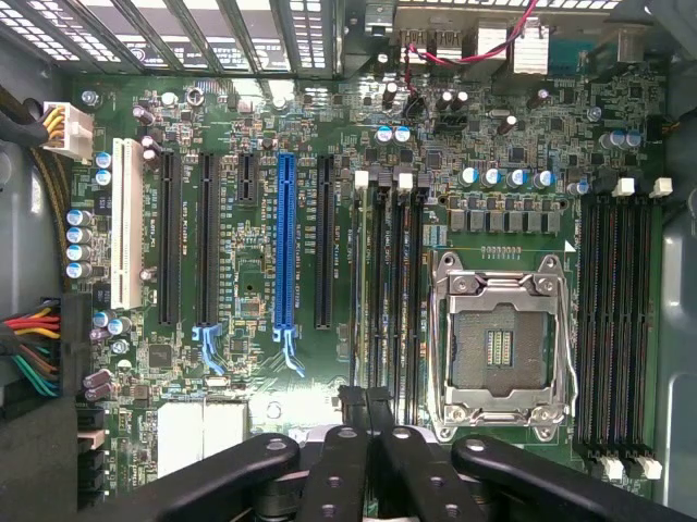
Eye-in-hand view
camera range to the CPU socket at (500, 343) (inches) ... 9
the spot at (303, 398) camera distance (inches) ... 9
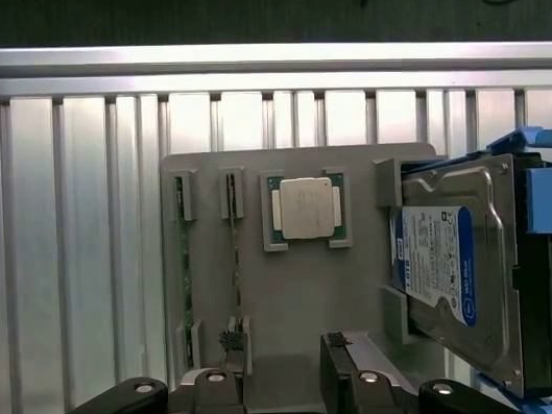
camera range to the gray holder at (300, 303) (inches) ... 12
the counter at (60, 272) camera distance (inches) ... 12
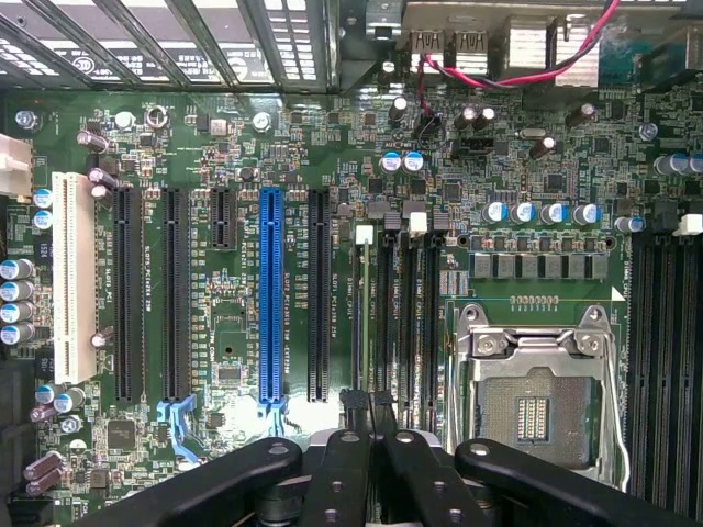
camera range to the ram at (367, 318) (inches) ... 7
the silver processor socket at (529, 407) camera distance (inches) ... 8
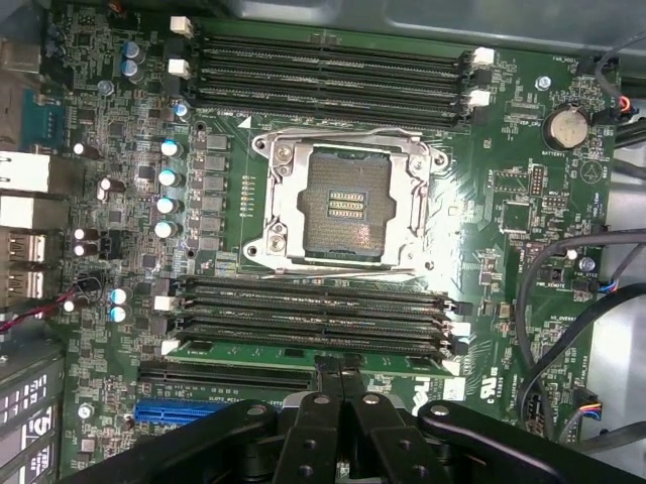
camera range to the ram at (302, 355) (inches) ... 8
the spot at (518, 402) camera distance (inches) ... 8
